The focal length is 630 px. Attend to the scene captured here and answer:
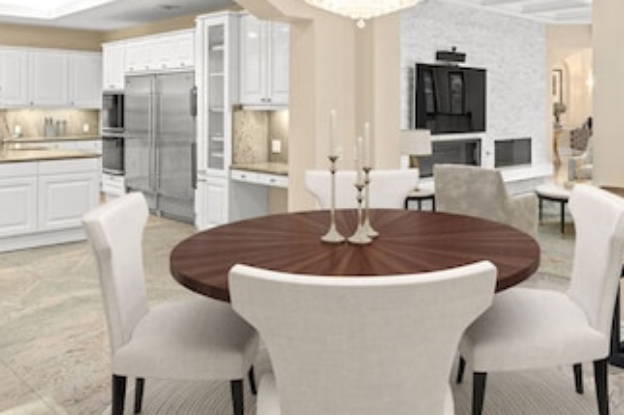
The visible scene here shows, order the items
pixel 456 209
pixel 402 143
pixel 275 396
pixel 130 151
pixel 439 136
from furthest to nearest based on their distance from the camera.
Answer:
pixel 130 151 > pixel 439 136 > pixel 402 143 > pixel 456 209 > pixel 275 396

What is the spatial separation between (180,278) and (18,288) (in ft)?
11.0

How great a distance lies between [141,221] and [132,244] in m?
0.18

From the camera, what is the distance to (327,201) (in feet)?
12.2

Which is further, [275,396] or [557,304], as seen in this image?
[557,304]

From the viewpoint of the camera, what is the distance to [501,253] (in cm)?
228

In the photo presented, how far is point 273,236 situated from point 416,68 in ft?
15.2

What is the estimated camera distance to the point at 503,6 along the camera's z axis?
7659 mm

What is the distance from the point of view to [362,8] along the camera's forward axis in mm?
2972

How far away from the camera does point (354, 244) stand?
253 cm

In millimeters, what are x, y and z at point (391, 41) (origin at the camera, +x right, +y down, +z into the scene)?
(644, -1334, 4912)

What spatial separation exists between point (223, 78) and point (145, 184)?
7.46ft

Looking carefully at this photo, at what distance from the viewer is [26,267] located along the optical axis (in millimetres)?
5659

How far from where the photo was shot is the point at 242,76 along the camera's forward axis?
21.1 ft

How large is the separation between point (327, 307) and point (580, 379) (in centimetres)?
200

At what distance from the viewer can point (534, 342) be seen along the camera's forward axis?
221 cm

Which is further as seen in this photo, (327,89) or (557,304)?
(327,89)

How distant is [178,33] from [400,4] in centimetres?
486

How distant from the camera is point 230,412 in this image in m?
2.87

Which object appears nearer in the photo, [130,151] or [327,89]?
[327,89]

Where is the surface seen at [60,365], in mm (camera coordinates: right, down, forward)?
(-1304, 823, 3486)

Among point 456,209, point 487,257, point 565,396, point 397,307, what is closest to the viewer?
point 397,307

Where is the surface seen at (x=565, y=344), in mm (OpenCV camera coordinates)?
(913, 490, 2216)
